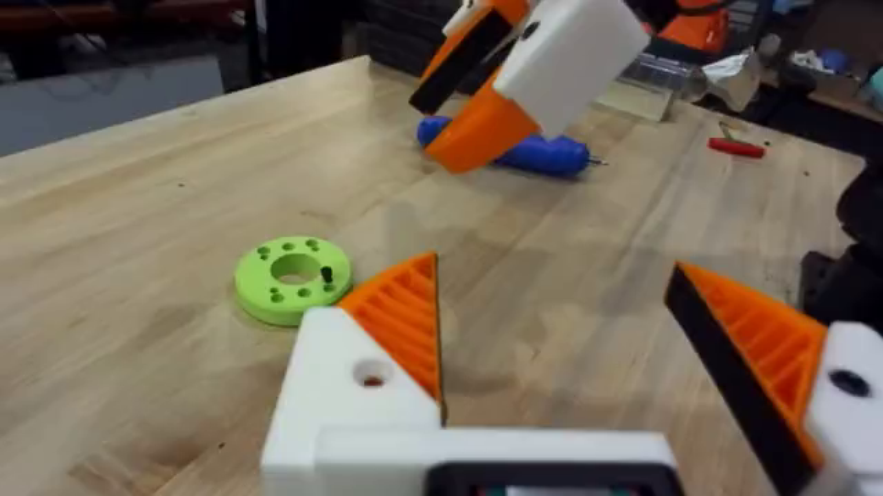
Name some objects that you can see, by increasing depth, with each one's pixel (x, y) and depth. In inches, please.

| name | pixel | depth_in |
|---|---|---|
| black screw | [849, 382] | 3.6 |
| green plastic ring | [282, 279] | 15.9 |
| blue electric screwdriver | [562, 156] | 23.1 |

